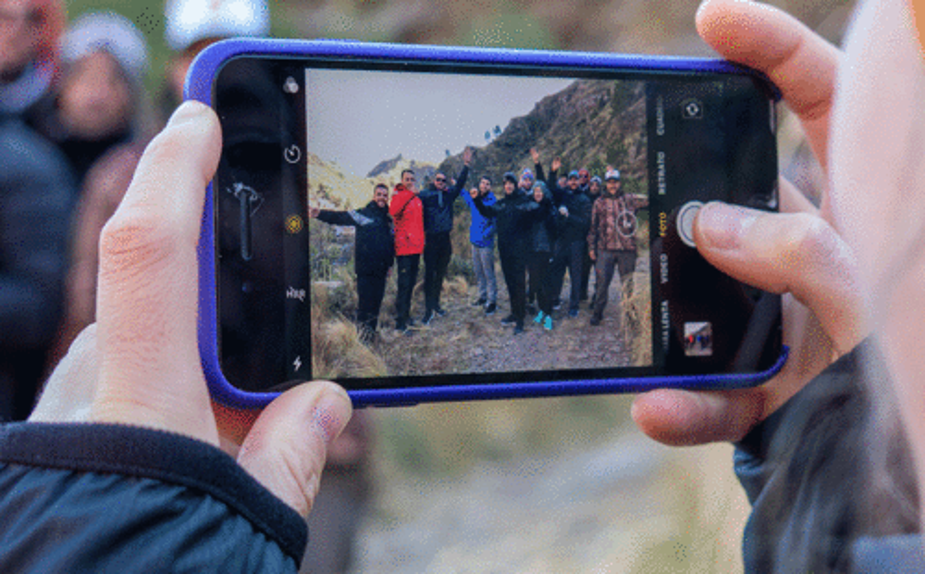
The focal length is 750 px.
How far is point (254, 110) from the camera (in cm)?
17.1
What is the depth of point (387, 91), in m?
0.181
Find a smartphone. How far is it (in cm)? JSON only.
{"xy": [426, 134], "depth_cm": 18.4}
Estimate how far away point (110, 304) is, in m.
0.137
